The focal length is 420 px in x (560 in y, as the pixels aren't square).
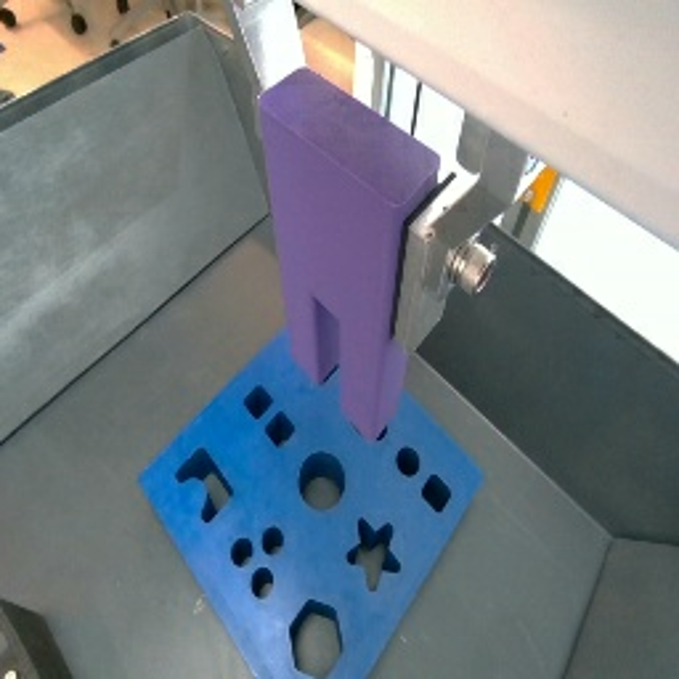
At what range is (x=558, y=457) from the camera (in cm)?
42.3

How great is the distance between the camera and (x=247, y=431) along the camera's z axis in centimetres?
39.9

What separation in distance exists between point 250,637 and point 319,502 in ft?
0.392

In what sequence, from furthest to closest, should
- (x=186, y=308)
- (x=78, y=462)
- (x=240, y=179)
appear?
(x=240, y=179) > (x=186, y=308) > (x=78, y=462)

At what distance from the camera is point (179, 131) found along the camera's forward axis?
0.530 meters

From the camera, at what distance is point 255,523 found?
1.183 feet

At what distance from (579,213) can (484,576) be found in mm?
296

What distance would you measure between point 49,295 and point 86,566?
0.739 feet

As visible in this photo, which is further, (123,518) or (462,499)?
(123,518)

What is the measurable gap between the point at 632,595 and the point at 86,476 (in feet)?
1.735

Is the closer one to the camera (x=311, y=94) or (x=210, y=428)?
(x=311, y=94)

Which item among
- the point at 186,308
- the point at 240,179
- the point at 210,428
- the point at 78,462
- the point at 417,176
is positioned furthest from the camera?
the point at 240,179

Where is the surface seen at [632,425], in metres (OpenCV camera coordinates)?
(0.266, 0.057, 0.362)

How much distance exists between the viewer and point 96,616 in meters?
0.370

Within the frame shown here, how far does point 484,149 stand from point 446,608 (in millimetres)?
370

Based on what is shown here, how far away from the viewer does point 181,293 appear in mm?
534

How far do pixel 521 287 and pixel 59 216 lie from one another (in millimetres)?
497

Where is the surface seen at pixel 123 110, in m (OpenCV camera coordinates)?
(-0.253, -0.209, 0.497)

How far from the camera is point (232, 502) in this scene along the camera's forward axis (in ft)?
1.208

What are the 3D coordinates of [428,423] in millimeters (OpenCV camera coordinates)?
(95, 62, 408)

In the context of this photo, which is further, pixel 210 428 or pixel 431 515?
pixel 210 428

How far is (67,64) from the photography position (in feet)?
6.735

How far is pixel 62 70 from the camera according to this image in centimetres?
202.6
